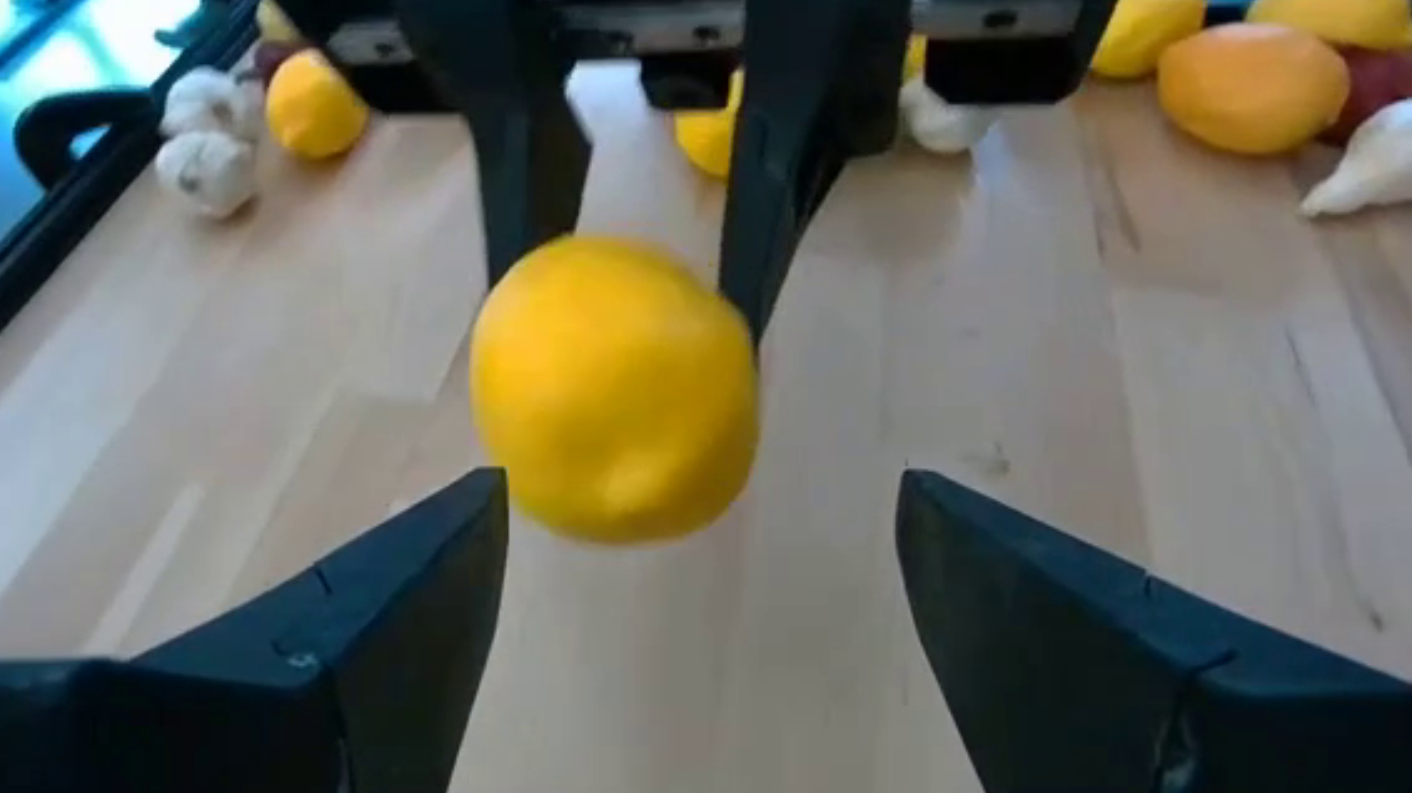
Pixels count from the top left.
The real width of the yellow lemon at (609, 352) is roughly 4.5 centimeters.
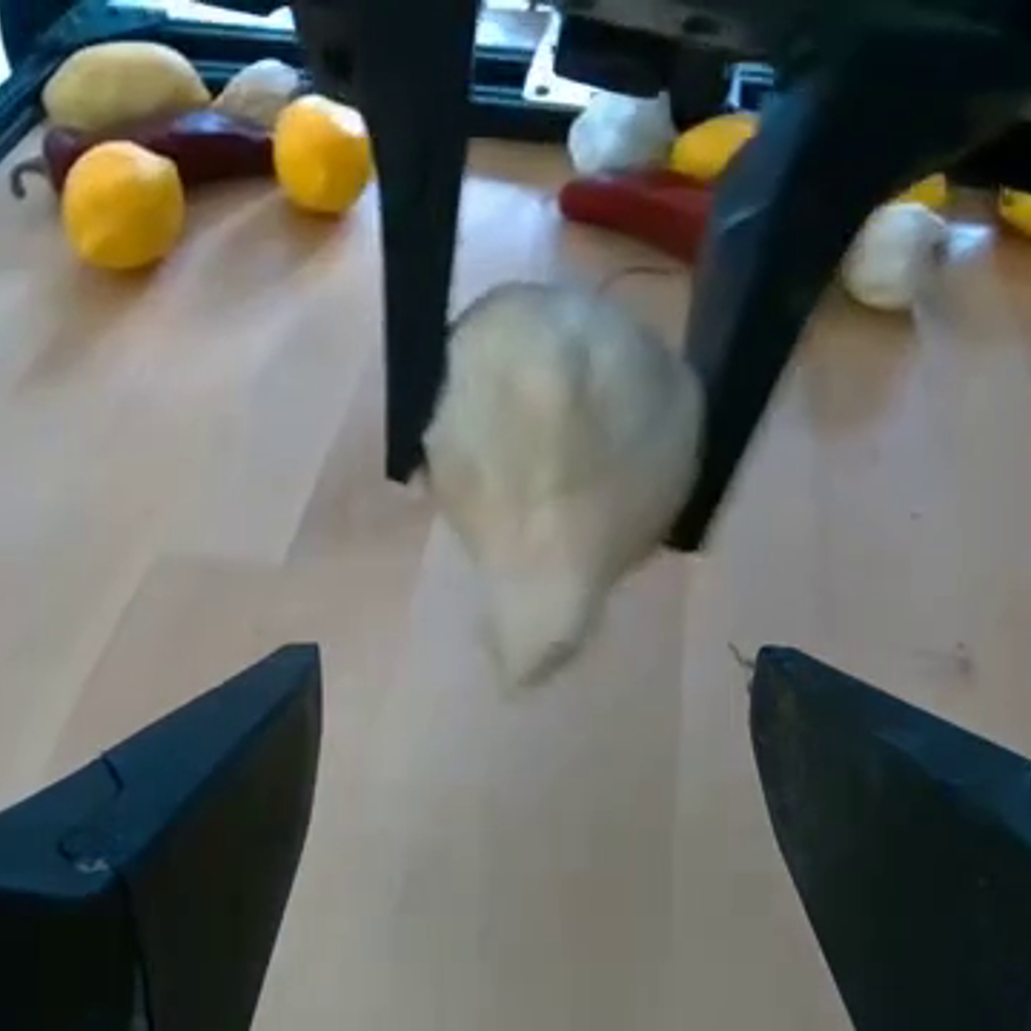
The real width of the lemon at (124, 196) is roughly 5.3 centimeters.
